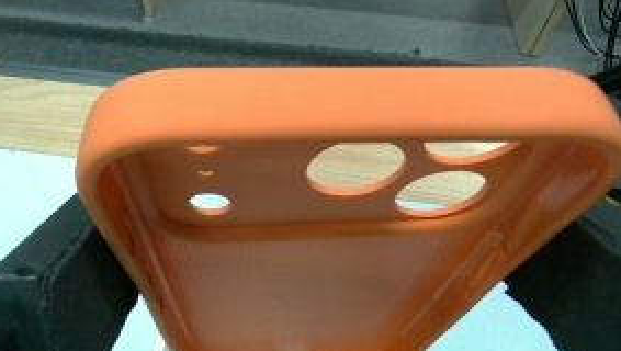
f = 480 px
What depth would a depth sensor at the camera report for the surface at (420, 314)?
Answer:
13.1 centimeters
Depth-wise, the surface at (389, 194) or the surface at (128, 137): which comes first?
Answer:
the surface at (128, 137)
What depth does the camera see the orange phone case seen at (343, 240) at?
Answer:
8.5 centimeters
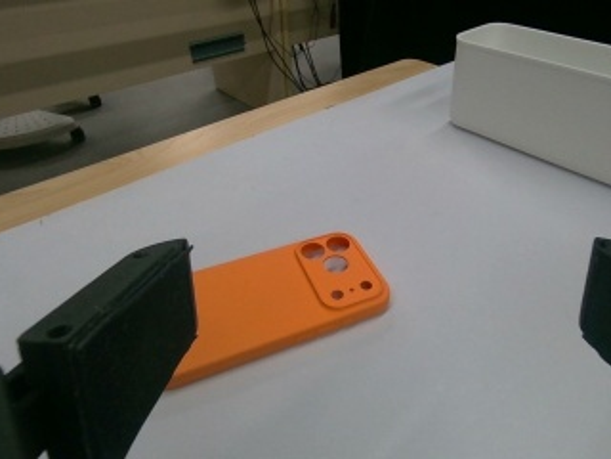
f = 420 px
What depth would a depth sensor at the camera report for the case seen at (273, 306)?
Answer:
25.8 centimeters
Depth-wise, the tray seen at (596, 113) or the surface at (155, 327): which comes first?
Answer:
the surface at (155, 327)
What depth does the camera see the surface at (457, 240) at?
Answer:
31.3 centimeters
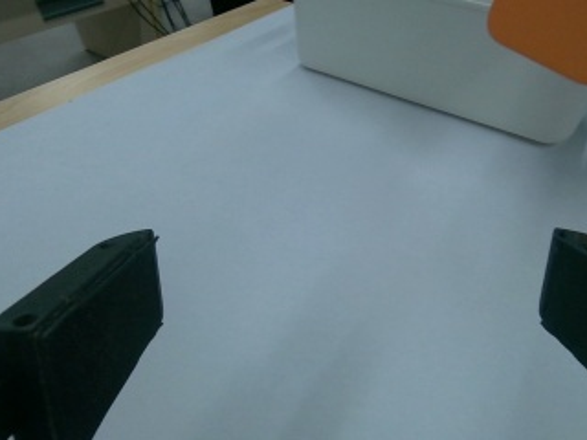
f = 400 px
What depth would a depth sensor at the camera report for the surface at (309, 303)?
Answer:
21.8 centimeters
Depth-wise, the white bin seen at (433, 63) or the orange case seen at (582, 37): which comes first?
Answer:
the orange case
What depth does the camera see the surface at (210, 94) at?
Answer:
37.9 centimeters
